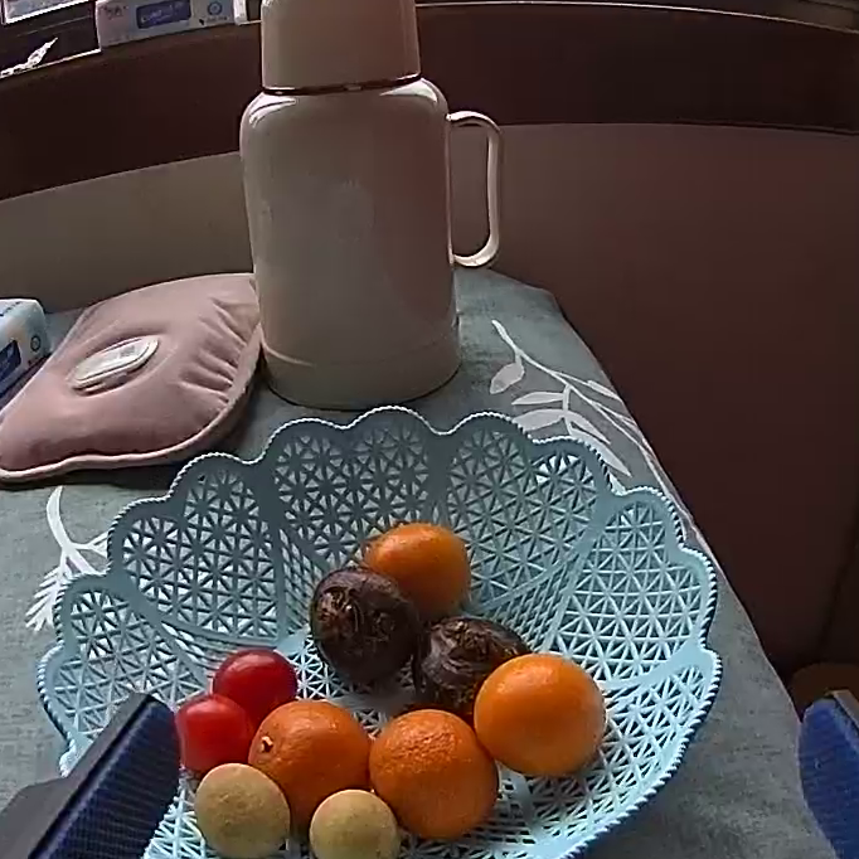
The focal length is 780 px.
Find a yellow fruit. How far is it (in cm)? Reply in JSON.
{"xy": [537, 714], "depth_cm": 21.2}
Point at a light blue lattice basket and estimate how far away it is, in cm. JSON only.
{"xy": [586, 566], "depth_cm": 29.1}
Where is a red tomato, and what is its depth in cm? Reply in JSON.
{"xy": [256, 680], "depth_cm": 24.7}
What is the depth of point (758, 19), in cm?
61.3
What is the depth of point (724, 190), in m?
0.710
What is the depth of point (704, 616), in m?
0.231
